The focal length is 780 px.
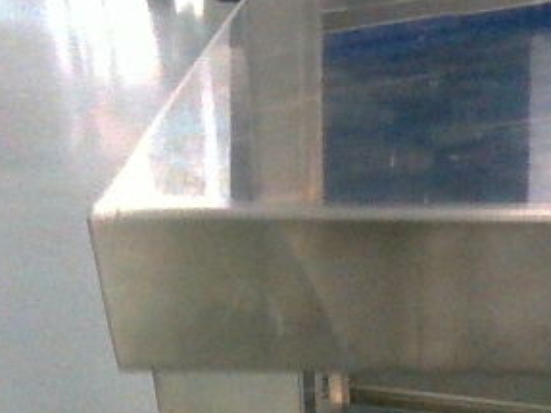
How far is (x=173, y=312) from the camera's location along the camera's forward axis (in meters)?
0.182

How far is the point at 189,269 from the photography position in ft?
0.583

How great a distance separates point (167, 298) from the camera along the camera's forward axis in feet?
0.595

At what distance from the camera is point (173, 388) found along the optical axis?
0.666 feet

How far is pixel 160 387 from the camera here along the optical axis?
20.4 centimetres
